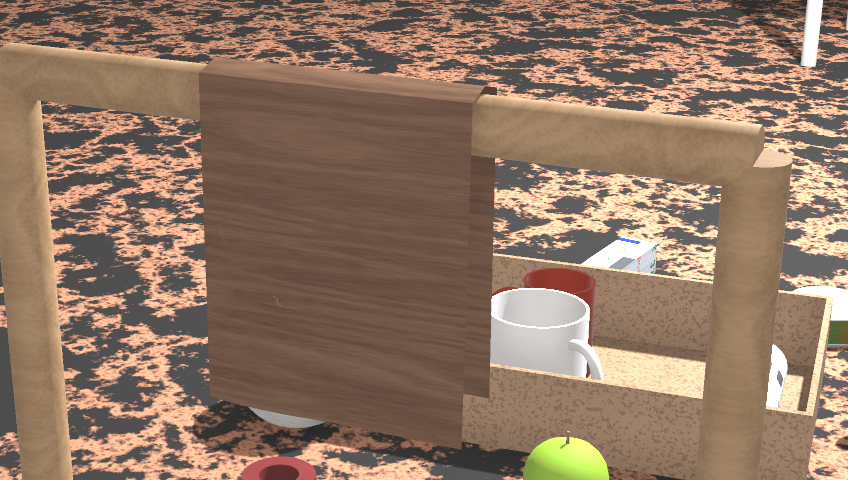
how far away is pixel [443, 216] from the camera in this shot Answer: 61 centimeters
How far does pixel [359, 97] lie from the point of view of this shot? Answer: 61 centimeters
Determine the distance from pixel [697, 386] to pixel [835, 144]. Answer: 91 centimeters
what is distance of pixel [697, 386] to the camera Answer: 130 centimeters
which is deeper pixel [338, 83] or pixel [71, 421] Answer: pixel [71, 421]
Who's farther from the camera here, pixel [699, 356] or pixel [835, 144]? Answer: pixel [835, 144]
